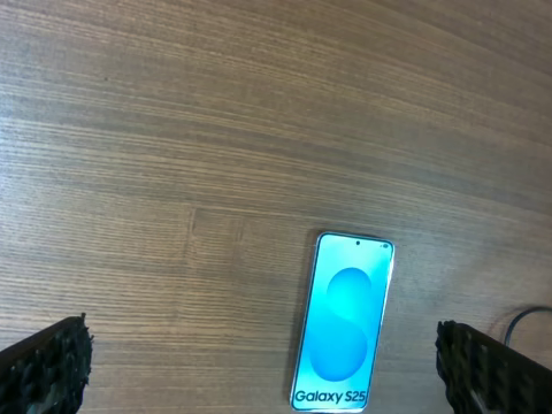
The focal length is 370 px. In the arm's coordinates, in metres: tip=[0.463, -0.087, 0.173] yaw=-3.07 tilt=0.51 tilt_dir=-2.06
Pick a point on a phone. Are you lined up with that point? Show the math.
Phone: pixel (353, 260)
Where the gripper would land: (196, 245)
Offset right in the picture ≈ 0.125 m
Offset up in the picture ≈ -0.015 m
Picture right, in the arm's axes = (cos(yaw), sin(yaw)) = (cos(-3.07), sin(-3.07)) = (-0.997, -0.072)
Picture up, in the arm's axes = (-sin(yaw), cos(yaw)) = (0.072, -0.997)
Move = offset right × picture right + offset up × picture up = 0.125 × (-0.997, -0.072) + (-0.015) × (0.072, -0.997) = (-0.126, 0.006) m
Goal = tip + move = (0.463, -0.087) + (-0.126, 0.006) = (0.337, -0.081) m
Distance to move = √((-0.126)² + 0.006²) = 0.126 m
Lined up (within 0.02 m)? 0.126 ≥ 0.02, so no
